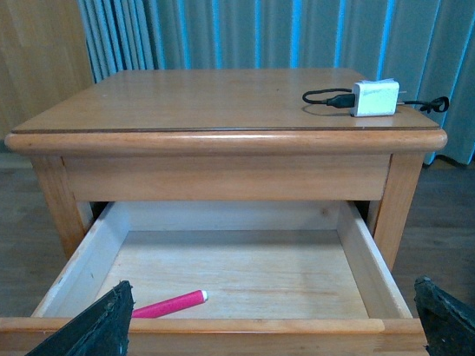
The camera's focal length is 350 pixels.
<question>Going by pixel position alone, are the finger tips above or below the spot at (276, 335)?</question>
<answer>above</answer>
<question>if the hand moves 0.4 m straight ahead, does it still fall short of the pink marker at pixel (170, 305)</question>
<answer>no</answer>
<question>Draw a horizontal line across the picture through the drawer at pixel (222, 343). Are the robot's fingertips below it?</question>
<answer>no</answer>
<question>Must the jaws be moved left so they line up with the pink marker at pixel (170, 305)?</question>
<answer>yes</answer>
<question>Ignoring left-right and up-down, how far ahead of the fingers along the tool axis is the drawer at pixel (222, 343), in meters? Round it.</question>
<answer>0.11 m</answer>
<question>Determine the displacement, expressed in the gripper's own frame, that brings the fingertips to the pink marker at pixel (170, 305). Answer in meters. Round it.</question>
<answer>0.09 m left, then 0.23 m down, then 0.22 m forward</answer>
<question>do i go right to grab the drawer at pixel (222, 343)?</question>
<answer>no</answer>
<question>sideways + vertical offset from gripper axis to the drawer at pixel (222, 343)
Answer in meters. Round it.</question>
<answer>0.02 m left, then 0.15 m down</answer>
